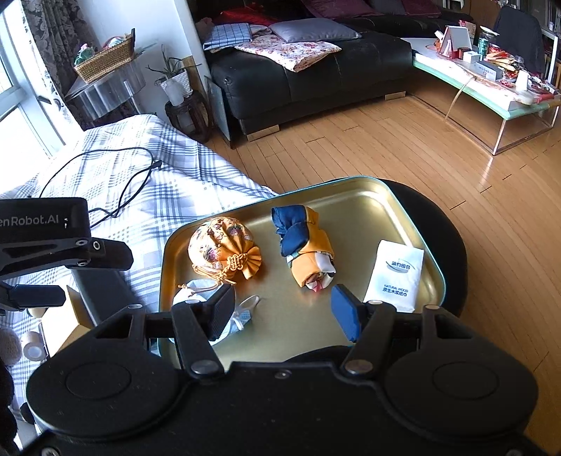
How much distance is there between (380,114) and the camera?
1.17 m

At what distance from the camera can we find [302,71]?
3.120ft

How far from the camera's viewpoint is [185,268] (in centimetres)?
32.5

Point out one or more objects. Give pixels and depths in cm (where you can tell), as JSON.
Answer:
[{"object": "white tissue packet", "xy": [396, 274], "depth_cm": 24.8}, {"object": "pale blue face mask", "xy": [196, 298]}, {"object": "black round stool", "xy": [449, 246], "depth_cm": 36.7}, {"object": "gold tin tray", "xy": [350, 228], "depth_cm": 32.7}, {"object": "orange embroidered pouch", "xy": [221, 246], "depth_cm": 29.1}]

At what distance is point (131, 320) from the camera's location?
0.242ft

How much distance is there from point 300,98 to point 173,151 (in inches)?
28.07

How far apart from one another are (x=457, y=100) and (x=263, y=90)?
113.4 cm

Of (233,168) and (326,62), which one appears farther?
(326,62)

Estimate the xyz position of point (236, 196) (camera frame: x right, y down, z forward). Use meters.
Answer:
(-0.075, -0.053, 0.420)

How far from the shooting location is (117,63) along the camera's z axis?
66.5 cm

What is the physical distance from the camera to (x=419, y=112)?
3.781 feet

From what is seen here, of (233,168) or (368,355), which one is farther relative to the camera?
(233,168)

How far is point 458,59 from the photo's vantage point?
0.88 m

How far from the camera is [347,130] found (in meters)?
1.12

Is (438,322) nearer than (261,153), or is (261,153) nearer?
(438,322)

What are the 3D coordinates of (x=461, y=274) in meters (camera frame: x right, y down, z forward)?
(0.279, 0.071, 0.336)

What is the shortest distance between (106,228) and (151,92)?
3.197 ft

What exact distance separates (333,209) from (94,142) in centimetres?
74.0
